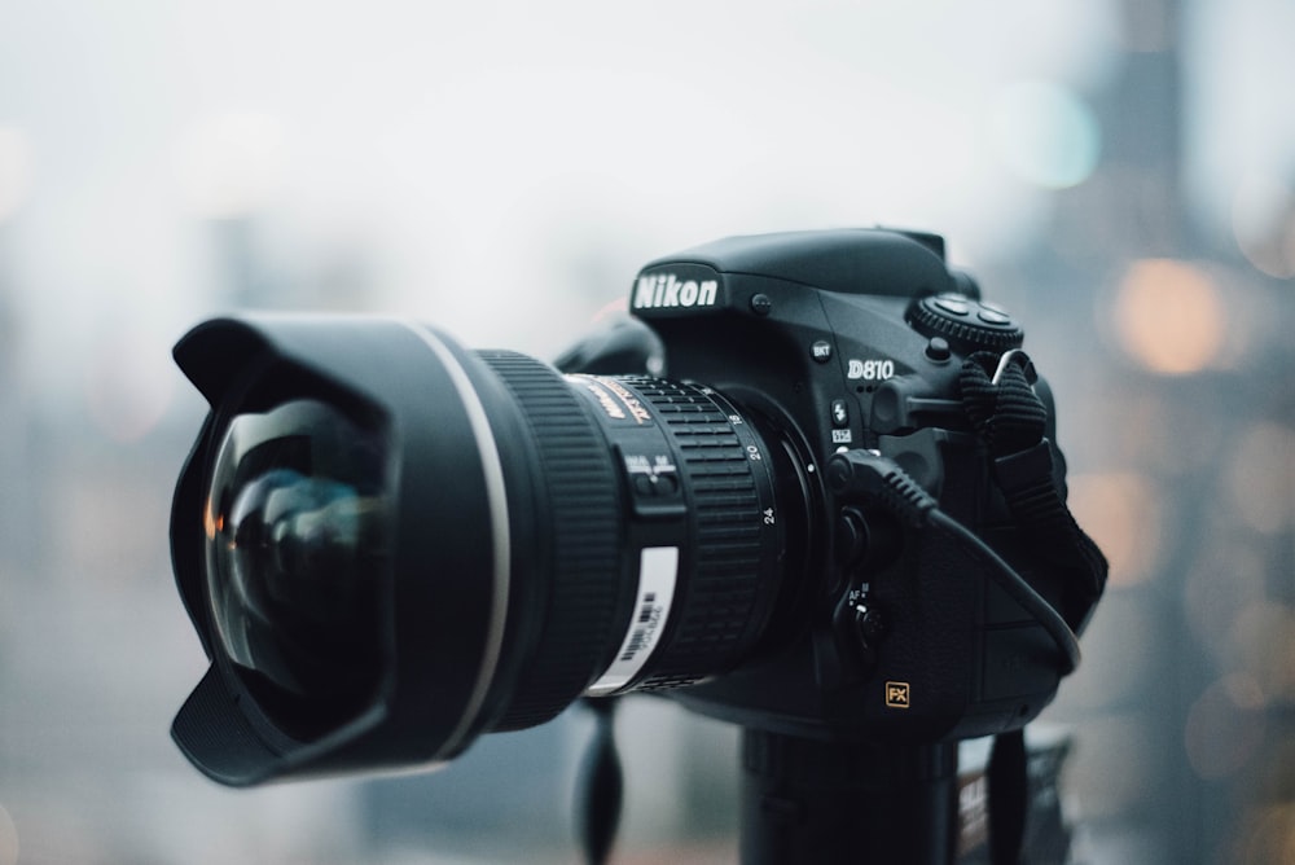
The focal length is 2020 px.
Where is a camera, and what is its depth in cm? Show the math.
Position in the image: (631, 514)
Edge pixels: (178, 560), (1058, 475)
Span in pixels = √((1058 − 178)² + (560 − 475)²) = 884 px
Actual span ≈ 19.5 cm
Depth = focal length × actual span / span in pixels = 2020 × 19.5 / 884 = 44.6 cm
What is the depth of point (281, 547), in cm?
39.9
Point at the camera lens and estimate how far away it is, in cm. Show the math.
Position in the image: (456, 540)
Edge pixels: (176, 561), (803, 519)
Span in pixels = √((803 − 176)² + (561 − 519)²) = 628 px
Actual span ≈ 12.7 cm
Depth = focal length × actual span / span in pixels = 2020 × 12.7 / 628 = 40.9 cm
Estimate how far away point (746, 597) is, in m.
0.459
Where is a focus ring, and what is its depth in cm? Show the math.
Position in the image: (567, 540)
Edge pixels: (549, 367), (570, 701)
Span in pixels = √((570 − 549)² + (701 − 367)²) = 335 px
Actual span ≈ 6.9 cm
Depth = focal length × actual span / span in pixels = 2020 × 6.9 / 335 = 41.6 cm
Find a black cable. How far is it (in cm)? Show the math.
Position in the image: (929, 512)
Edge pixels: (843, 452), (1076, 641)
Span in pixels = √((1076 − 843)² + (641 − 452)²) = 300 px
Actual span ≈ 6.6 cm
Depth = focal length × actual span / span in pixels = 2020 × 6.6 / 300 = 44.4 cm
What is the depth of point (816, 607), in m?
0.474
